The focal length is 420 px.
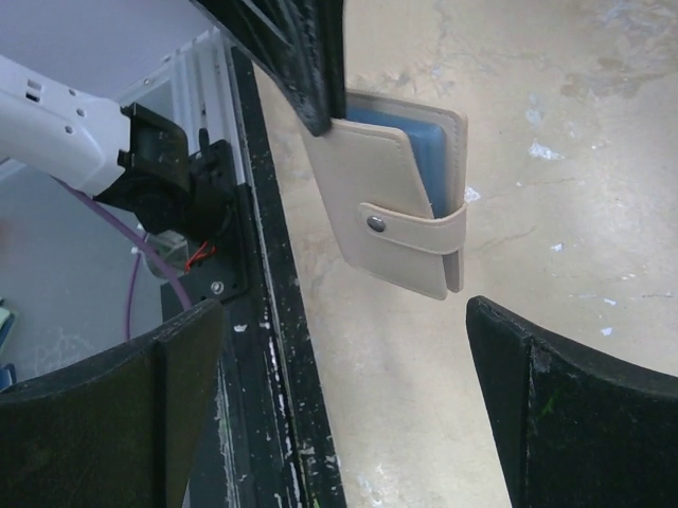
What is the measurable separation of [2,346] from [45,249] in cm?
13.9

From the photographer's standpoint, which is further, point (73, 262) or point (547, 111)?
point (73, 262)

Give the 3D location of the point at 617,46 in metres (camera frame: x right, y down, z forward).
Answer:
(0.236, -0.186, 0.358)

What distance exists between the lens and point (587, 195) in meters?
0.33

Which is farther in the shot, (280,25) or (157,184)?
(157,184)

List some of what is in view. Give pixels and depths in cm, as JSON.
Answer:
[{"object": "card holder", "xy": [398, 201], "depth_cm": 17.8}, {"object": "strap", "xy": [424, 228], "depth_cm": 18.2}]

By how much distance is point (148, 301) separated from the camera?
474 mm

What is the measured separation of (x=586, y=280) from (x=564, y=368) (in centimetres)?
26.9

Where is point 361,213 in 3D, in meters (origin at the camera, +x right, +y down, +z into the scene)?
(0.007, -0.022, 0.198)

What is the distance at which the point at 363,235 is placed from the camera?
0.21 metres

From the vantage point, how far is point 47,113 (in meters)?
0.28

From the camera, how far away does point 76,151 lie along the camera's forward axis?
30.2 cm

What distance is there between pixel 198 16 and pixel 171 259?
1.116ft

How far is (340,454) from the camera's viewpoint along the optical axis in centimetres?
34.9

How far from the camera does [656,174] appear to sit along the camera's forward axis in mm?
316

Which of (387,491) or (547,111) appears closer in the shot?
(387,491)

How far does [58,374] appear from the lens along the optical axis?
82 millimetres

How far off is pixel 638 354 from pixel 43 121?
0.44m
